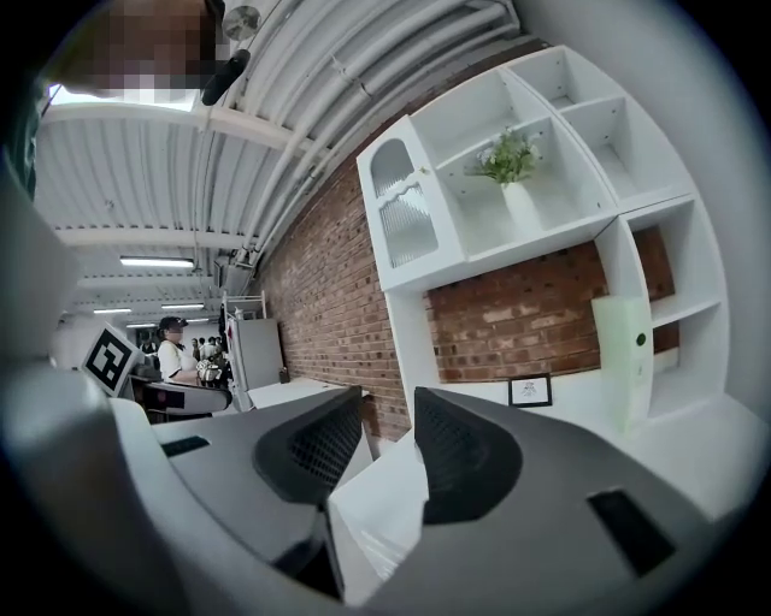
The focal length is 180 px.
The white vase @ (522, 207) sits 39.6cm from the camera.
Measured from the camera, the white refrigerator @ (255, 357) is 196.5cm away.
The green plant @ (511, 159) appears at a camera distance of 35.5cm.
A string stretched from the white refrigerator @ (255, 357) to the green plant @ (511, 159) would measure 279.2cm.
